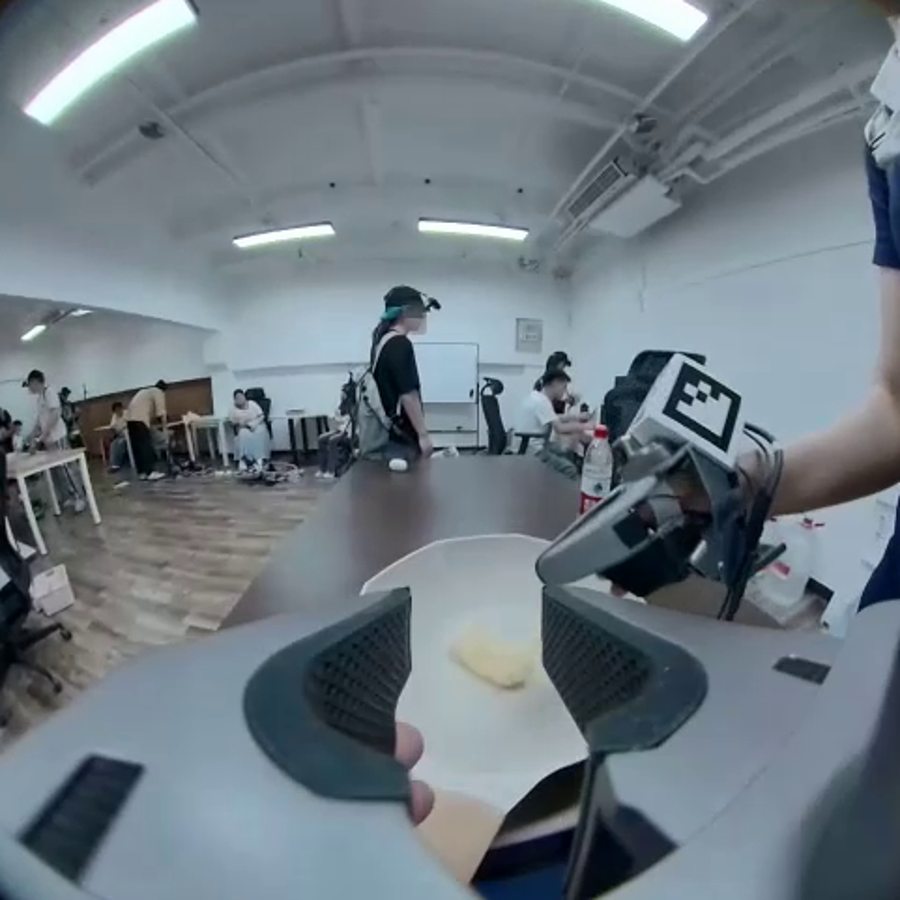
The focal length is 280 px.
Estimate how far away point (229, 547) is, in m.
1.830
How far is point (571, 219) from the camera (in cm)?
285.5
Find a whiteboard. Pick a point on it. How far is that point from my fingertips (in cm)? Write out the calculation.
Where the fingertips would meet: at (493, 586), depth ≈ 11.0 cm
Whiteboard: at (448, 367), depth ≈ 466.1 cm
Ahead = object depth − fingertip depth = 466.1 − 11.0 = 455.1 cm
Right of the fingertips ≈ -44.7 cm
Down from the fingertips ≈ -155.7 cm
Total distance = √(ahead² + right² + down²) = √(455.1² + (-44.7)² + (-155.7)²) = 483.1 cm
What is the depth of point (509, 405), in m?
5.009
